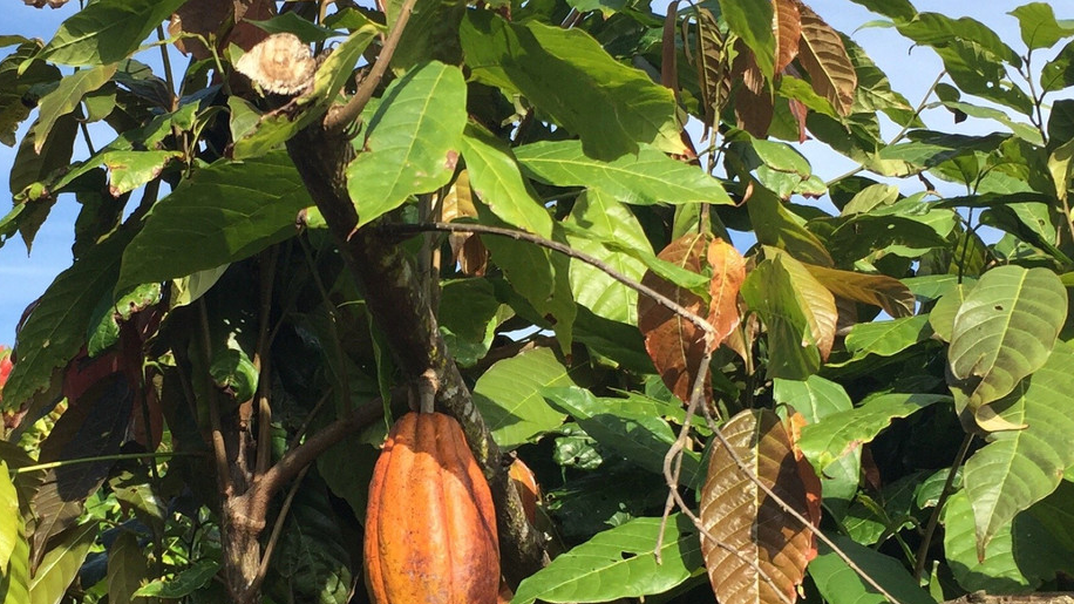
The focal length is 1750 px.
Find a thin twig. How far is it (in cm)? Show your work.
Pixel: (564, 251)
Edge pixels: (381, 223), (713, 330)
Size in the image = √((713 - 381)² + (330 - 223)²) = 349 px
Physical size ≈ 20.4 cm
Depth = focal length · physical size / size in the image = 1750 · 20.4 / 349 = 102.3 cm
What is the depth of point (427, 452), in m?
1.167
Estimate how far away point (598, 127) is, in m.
1.069
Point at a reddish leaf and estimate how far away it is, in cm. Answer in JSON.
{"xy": [756, 523], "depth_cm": 122.3}
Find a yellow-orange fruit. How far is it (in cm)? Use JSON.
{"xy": [432, 547], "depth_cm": 114.7}
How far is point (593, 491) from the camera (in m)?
1.554
